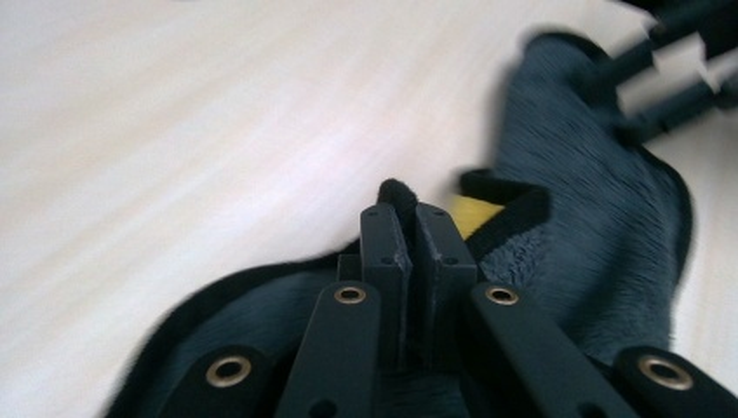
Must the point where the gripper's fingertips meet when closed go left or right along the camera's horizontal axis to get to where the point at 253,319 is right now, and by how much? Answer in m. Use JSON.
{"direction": "left", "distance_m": 0.052}

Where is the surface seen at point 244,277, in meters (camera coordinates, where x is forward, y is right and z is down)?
(0.156, -0.051, 0.028)

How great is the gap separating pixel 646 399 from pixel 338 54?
0.806 feet

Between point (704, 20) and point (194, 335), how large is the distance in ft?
0.930

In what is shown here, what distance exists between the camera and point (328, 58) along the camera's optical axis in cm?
24.9

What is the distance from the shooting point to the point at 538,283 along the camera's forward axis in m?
0.160

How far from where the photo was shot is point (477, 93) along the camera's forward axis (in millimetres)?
246

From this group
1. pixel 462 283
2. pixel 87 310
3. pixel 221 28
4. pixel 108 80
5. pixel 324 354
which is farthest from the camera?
pixel 221 28

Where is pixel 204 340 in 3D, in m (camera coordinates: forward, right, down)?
(0.131, -0.057, 0.046)

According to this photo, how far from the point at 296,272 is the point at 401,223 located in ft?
0.194

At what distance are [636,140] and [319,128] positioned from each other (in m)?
0.168

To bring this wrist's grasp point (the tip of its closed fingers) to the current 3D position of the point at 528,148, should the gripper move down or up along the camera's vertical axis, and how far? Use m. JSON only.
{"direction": "up", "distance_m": 0.039}

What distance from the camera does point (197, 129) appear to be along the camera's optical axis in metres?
0.203

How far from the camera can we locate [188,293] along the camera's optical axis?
15.3 cm

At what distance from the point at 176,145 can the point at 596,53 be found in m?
0.250

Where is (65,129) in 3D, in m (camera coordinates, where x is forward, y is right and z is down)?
(0.193, -0.157, -0.041)

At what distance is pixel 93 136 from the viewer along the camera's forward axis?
0.633 ft

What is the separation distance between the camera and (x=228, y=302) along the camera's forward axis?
0.479 ft

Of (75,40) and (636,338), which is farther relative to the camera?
(75,40)

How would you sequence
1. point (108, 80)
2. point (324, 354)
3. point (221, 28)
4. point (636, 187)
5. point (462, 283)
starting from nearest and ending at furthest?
1. point (324, 354)
2. point (462, 283)
3. point (636, 187)
4. point (108, 80)
5. point (221, 28)

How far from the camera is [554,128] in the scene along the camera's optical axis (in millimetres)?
201

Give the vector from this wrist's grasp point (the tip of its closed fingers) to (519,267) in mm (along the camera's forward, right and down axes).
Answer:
(46, 54, 17)

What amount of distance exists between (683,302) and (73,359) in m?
0.256

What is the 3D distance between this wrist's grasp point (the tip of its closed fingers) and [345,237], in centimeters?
6.5

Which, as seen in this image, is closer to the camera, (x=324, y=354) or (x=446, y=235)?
(x=324, y=354)

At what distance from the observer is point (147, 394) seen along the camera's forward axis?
0.112 meters

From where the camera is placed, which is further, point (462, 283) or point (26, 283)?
point (26, 283)
